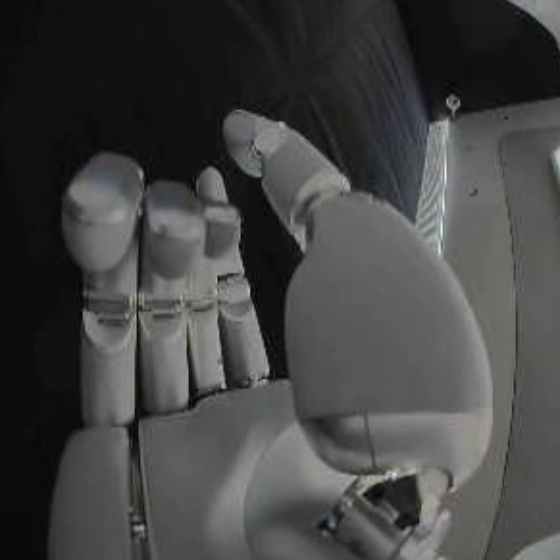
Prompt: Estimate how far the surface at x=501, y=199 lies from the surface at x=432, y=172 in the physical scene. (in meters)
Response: 0.55 meters.

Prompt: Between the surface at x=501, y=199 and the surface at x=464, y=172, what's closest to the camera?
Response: The surface at x=501, y=199.

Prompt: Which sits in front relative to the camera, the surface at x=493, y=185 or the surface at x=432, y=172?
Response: The surface at x=493, y=185.

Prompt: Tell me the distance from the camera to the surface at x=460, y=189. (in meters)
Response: 1.52 meters.

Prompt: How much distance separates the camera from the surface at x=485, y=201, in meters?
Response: 1.38 meters.

